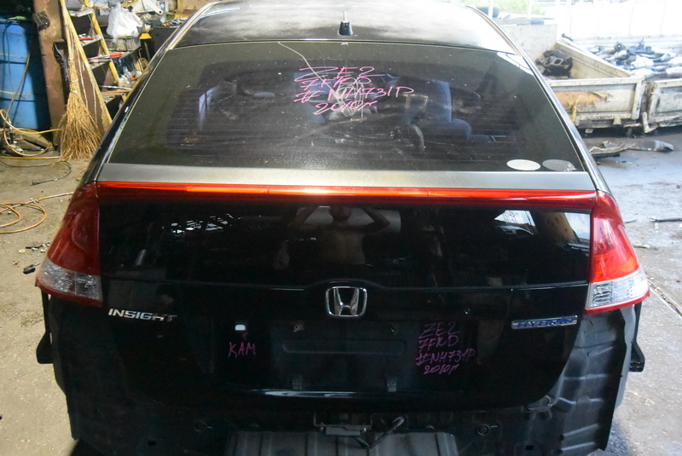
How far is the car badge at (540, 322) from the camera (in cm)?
153.0
